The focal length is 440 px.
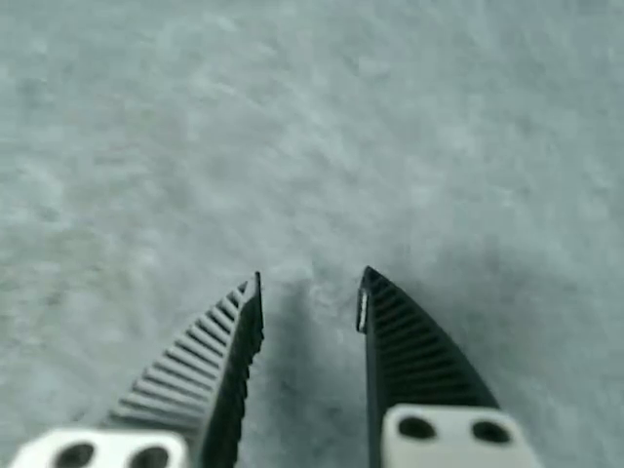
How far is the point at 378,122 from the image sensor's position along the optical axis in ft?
0.493

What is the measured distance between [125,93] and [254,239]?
6.4 cm

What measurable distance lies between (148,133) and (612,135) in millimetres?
162

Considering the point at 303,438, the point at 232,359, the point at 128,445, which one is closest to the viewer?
the point at 128,445

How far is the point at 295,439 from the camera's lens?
0.454 ft

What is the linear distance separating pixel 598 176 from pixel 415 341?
106 millimetres

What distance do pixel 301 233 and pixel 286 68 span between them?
56 mm

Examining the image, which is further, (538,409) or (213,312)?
(538,409)

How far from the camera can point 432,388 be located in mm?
86

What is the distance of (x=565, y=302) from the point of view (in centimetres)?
15.0

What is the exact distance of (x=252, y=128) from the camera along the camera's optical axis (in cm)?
14.7

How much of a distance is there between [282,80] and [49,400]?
12.5 centimetres

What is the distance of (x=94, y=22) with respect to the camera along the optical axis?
14.7 centimetres

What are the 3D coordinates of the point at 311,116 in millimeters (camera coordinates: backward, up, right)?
(-149, 41, 0)

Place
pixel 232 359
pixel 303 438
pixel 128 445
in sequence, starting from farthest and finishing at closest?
pixel 303 438, pixel 232 359, pixel 128 445

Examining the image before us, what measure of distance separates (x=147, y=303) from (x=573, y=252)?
143mm

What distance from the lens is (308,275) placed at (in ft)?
0.470

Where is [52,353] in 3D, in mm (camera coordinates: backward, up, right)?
(-136, -36, -79)

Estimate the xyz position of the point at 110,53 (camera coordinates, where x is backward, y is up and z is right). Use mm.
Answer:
(-146, 61, -66)

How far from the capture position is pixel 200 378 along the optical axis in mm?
90

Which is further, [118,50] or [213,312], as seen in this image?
[118,50]

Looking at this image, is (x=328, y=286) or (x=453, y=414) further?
(x=328, y=286)

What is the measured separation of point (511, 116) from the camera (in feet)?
0.508
